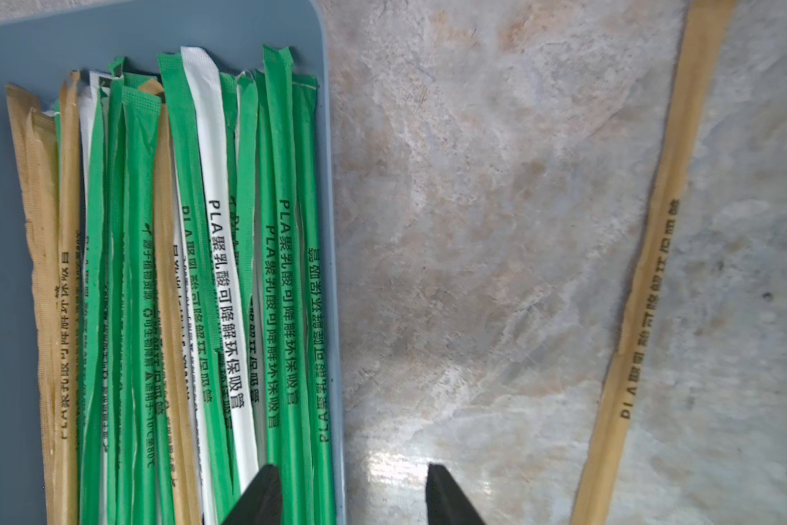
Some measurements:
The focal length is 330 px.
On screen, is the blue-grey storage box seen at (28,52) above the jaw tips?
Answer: Yes
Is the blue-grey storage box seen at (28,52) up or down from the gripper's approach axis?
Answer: Up
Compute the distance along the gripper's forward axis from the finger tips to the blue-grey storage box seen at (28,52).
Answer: 12.7 centimetres
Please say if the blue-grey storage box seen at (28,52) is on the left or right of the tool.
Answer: Left
